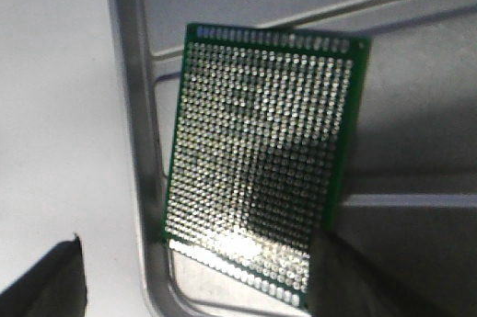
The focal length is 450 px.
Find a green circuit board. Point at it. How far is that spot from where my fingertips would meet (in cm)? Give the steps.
Where the fingertips would meet: pixel (198, 270), depth ≈ 11.7 cm
Green circuit board: pixel (268, 102), depth ≈ 13.5 cm
Ahead = object depth - fingertip depth = 13.5 - 11.7 = 1.8 cm
Right of the fingertips ≈ 2.1 cm
Down from the fingertips ≈ -4.5 cm
Total distance = √(ahead² + right² + down²) = √(1.8² + 2.1² + (-4.5)²) = 5.3 cm
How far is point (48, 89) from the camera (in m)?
0.21
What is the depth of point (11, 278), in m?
0.24
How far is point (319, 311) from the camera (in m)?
0.11
